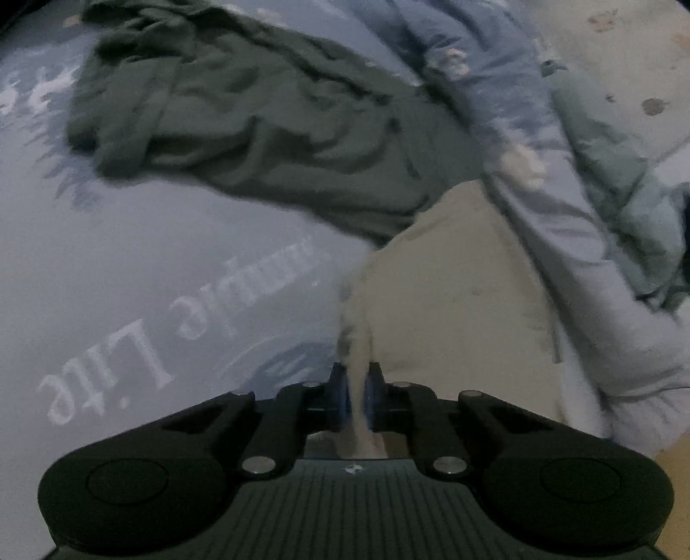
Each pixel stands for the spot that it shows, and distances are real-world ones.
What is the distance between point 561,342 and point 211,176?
0.599 metres

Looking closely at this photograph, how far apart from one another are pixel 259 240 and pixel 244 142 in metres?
0.059

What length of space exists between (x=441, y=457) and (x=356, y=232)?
17.9 cm

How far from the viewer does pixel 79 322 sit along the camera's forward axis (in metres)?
0.094

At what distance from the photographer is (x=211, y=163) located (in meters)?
0.154

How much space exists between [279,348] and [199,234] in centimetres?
6.9

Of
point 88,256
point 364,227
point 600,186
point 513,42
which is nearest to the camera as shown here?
point 88,256

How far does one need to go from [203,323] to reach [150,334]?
25mm

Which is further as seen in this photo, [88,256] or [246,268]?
[246,268]

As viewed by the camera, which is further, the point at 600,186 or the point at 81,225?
the point at 600,186

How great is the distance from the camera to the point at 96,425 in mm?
85

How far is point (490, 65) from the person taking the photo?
1.329 feet

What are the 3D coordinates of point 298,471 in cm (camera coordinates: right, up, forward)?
(-1.1, -3.5, 5.7)

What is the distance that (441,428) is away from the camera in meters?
0.075

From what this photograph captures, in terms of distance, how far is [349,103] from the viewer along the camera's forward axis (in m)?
0.277

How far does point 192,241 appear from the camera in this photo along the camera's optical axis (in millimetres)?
140

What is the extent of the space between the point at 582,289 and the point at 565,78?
1.311 ft

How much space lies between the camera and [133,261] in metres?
0.118

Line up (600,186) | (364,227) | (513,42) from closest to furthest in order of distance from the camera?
(364,227) < (513,42) < (600,186)

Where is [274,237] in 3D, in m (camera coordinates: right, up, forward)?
(-0.043, 0.032, 0.173)

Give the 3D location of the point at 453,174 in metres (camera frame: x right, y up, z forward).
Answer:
(0.108, 0.129, 0.318)

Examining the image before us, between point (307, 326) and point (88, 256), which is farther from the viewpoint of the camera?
point (307, 326)

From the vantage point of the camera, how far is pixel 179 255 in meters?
0.134
